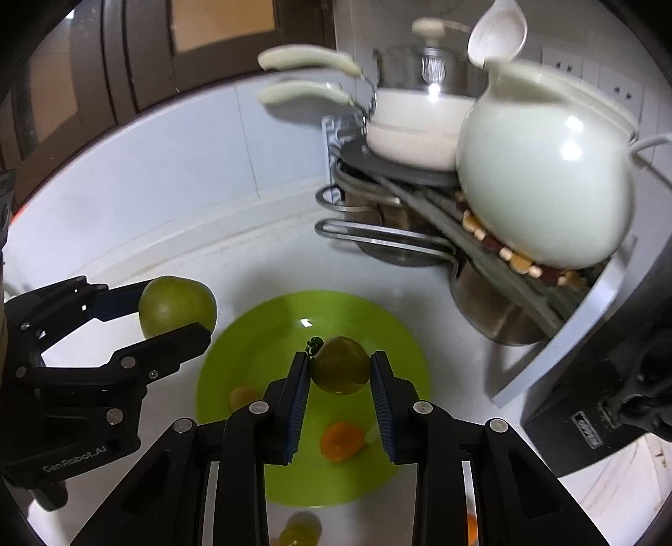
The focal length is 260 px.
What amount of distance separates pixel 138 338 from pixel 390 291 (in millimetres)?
353

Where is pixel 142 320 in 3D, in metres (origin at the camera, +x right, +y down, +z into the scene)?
(-0.111, 0.018, 0.114)

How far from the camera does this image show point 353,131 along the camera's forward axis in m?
0.345

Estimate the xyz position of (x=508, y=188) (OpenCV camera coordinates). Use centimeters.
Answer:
(10.1, -6.0, 12.3)

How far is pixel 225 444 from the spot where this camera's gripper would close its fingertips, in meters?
0.079

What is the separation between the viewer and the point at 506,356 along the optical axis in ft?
0.783

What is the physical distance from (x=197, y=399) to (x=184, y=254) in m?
0.288

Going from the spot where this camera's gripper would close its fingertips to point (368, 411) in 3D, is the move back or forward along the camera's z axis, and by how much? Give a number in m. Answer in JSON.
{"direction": "forward", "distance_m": 0.083}

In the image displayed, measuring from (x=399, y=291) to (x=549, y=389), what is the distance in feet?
0.736

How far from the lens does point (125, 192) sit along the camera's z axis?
289mm

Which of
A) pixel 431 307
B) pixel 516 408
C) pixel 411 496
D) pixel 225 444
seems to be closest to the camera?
pixel 225 444

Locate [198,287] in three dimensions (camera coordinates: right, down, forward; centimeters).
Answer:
(-7.8, -0.1, 12.8)

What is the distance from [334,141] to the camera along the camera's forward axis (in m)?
0.350

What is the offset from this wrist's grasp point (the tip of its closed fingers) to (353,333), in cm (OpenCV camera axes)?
(1.3, 1.0, 13.8)

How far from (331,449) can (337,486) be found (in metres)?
0.033

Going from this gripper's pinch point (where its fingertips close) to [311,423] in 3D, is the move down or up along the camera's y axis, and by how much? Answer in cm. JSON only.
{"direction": "down", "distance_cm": 8.3}

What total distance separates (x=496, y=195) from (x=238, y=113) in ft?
1.170

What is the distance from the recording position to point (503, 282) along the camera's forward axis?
0.155 m

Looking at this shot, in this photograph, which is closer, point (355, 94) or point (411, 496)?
point (411, 496)

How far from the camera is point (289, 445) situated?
0.070 metres

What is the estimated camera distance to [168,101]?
0.268 metres

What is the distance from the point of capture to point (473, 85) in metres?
0.181

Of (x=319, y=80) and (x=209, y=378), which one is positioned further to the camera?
(x=319, y=80)

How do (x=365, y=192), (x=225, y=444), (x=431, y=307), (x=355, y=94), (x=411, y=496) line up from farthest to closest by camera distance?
(x=355, y=94), (x=431, y=307), (x=365, y=192), (x=411, y=496), (x=225, y=444)

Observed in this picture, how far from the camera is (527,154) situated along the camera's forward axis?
0.101 m

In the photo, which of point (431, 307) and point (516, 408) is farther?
point (431, 307)

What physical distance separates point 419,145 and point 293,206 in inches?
10.26
